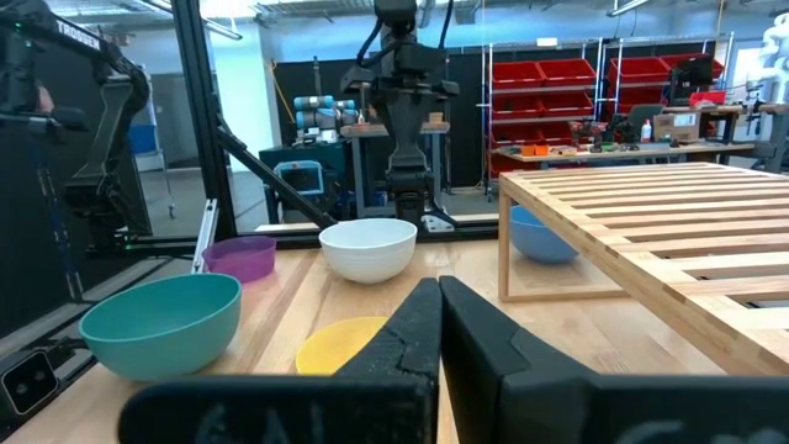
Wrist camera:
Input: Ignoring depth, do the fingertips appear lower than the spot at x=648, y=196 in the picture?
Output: yes
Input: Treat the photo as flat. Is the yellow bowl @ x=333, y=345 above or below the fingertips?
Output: below
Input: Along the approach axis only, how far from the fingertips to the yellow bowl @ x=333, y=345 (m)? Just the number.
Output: 0.229
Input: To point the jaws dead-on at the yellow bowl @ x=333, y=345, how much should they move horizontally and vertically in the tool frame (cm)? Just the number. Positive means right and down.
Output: [-7.3, 19.6]
